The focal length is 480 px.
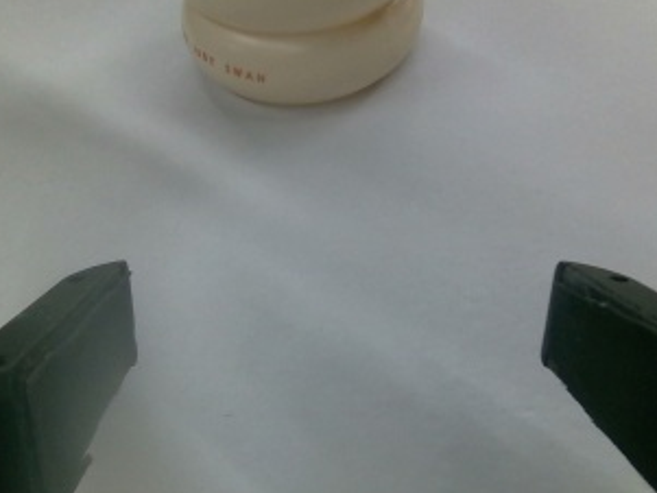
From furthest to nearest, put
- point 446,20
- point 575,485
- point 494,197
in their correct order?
1. point 446,20
2. point 494,197
3. point 575,485

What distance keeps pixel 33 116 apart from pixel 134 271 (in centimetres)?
10.2

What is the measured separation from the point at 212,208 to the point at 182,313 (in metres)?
0.04

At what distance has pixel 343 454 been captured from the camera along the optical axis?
12.3cm

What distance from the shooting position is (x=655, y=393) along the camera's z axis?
68mm

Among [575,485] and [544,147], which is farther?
[544,147]

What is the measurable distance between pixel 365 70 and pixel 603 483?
150mm

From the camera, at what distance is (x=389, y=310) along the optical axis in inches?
5.73

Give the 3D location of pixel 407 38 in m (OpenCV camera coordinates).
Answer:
(0.031, -0.082, 0.190)

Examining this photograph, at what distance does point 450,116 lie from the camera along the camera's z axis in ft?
0.62

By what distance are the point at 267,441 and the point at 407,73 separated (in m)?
0.16

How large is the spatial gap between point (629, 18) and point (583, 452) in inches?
7.68

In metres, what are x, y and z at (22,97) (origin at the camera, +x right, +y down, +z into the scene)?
(-0.140, -0.069, 0.208)

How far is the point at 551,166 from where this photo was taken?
0.17 meters

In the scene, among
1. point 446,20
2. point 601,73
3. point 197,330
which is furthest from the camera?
point 446,20

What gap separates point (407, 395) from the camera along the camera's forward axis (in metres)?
0.13

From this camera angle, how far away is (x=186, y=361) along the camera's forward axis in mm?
138

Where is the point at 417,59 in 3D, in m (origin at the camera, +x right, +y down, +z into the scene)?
(0.039, -0.082, 0.211)

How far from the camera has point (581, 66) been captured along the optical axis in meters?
0.20

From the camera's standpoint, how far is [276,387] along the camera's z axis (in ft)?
0.44

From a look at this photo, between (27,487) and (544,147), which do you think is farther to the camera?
(544,147)
